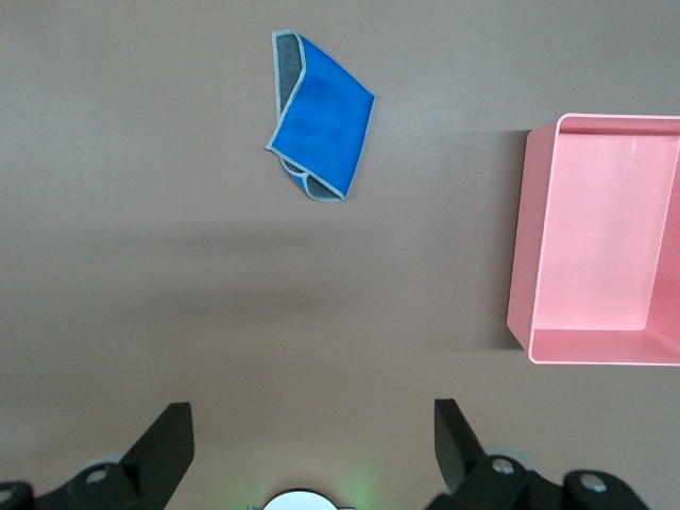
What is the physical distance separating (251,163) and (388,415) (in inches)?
17.99

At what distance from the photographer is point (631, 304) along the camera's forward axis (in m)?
0.631

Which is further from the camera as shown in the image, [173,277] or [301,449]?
[301,449]

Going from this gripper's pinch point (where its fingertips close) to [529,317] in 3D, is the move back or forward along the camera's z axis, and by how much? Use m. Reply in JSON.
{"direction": "forward", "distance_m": 0.385}

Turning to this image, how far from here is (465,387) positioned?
666mm

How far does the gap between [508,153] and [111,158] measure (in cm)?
57.3

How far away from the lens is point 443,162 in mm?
591

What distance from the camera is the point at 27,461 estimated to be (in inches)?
27.48

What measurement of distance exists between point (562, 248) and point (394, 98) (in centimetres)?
33.3

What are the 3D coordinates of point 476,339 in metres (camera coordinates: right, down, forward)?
(0.212, 0.131, 0.648)

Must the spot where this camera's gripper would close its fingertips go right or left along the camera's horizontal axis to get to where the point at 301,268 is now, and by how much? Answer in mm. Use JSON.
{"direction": "left", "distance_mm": 52}

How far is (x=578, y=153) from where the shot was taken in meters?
0.583

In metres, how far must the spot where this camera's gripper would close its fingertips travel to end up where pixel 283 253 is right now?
0.468

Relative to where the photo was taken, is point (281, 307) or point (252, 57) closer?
point (252, 57)

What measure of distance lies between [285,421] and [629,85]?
0.720 m

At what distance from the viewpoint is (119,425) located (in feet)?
2.241

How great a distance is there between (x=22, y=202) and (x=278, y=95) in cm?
41.3

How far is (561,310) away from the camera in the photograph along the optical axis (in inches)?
24.99

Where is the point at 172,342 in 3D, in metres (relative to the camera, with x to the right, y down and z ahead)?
(-0.270, 0.137, 0.651)

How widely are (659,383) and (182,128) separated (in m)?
0.843

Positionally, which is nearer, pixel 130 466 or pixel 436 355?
pixel 130 466

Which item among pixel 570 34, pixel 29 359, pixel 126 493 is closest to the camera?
pixel 126 493

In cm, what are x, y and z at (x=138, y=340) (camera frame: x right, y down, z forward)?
(-32.4, 13.4, 65.0)

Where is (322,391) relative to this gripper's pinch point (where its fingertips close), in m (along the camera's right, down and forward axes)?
(-0.022, 0.160, 0.505)

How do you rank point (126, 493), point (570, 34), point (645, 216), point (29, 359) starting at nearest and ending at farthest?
point (126, 493) < point (570, 34) < point (645, 216) < point (29, 359)

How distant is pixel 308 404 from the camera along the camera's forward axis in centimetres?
67.3

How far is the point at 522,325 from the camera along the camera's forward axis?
574mm
